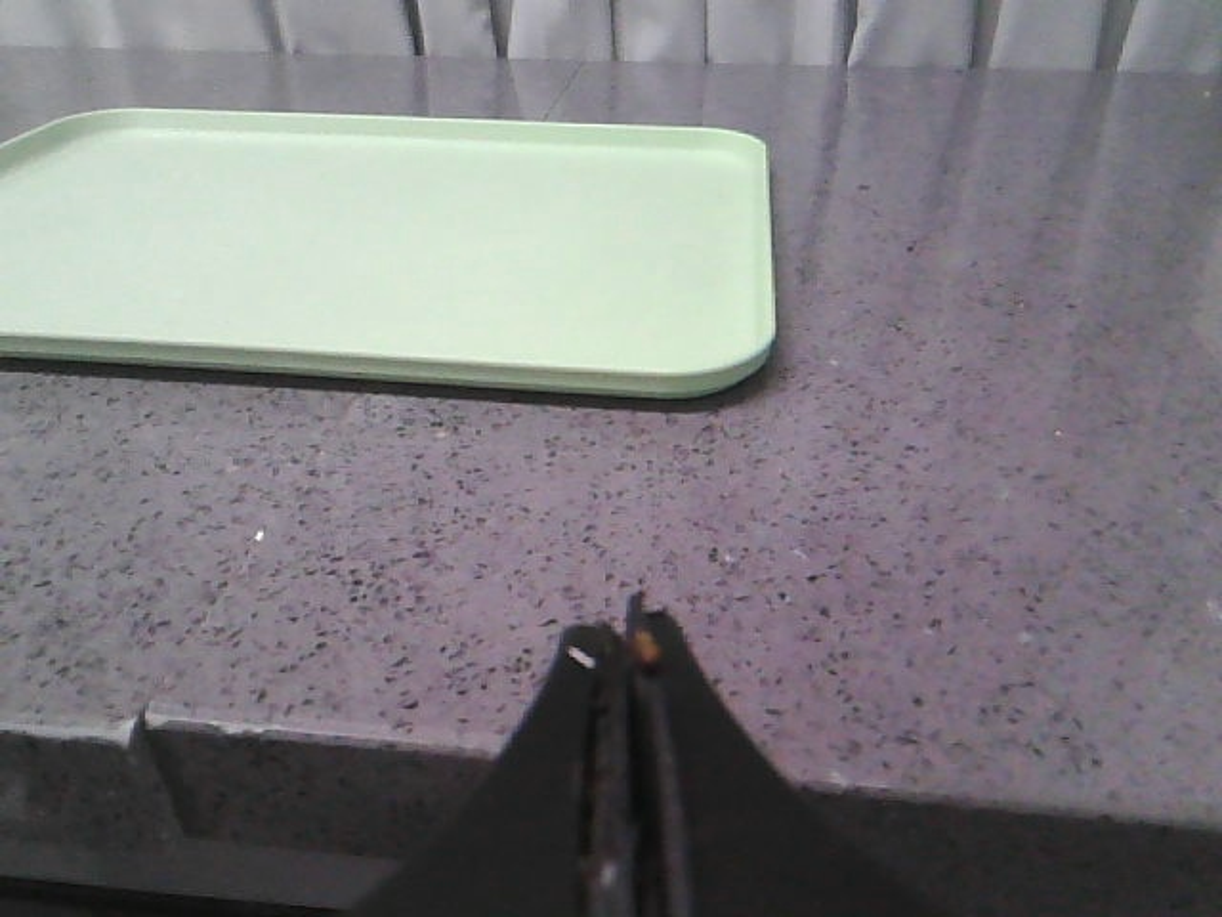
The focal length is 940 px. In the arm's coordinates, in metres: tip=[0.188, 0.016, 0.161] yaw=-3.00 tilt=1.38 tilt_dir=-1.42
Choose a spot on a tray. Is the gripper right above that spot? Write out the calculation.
Tray: pixel (417, 249)
Where the gripper would land: below the picture
Offset right in the picture ≈ -0.083 m
Offset up in the picture ≈ 0.285 m
Picture right, in the arm's axes = (cos(yaw), sin(yaw)) = (cos(-3.00), sin(-3.00)) = (-0.990, -0.141)
Picture up, in the arm's axes = (-sin(yaw), cos(yaw)) = (0.141, -0.990)
Move = offset right × picture right + offset up × picture up = -0.083 × (-0.990, -0.141) + 0.285 × (0.141, -0.990) = (0.122, -0.270) m
New position = tip + move = (0.188, 0.016) + (0.122, -0.270) = (0.310, -0.254) m
Length of the move = √(0.122² + (-0.270)²) = 0.296 m
Lined up (within 0.02 m)? 0.296 ≥ 0.02, so no
